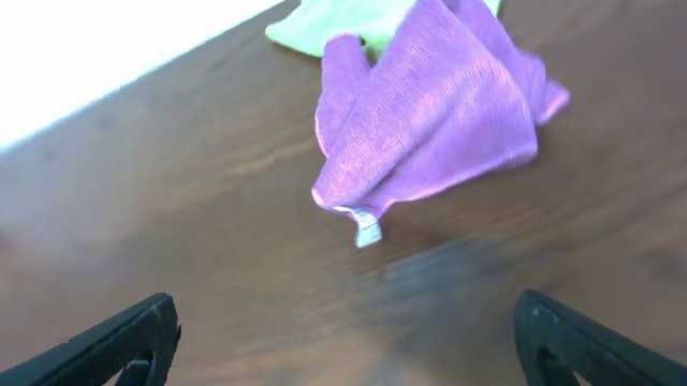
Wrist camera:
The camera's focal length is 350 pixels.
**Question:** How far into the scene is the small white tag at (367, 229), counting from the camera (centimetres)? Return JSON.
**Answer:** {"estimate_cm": 23.4}

